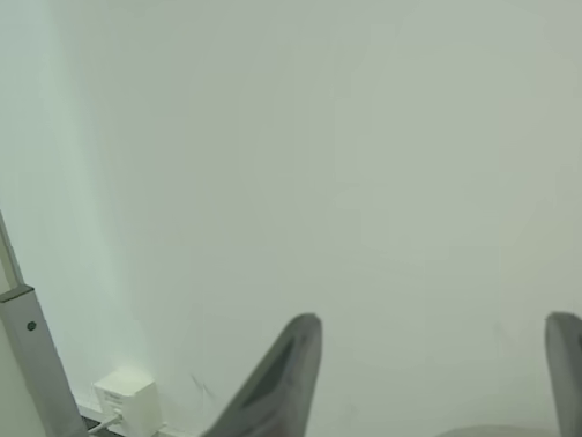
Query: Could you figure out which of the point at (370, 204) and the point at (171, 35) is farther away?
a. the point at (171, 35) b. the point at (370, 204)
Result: a
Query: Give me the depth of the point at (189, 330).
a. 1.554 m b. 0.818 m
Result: b
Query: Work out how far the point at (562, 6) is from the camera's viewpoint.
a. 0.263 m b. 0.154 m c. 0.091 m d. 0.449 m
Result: d
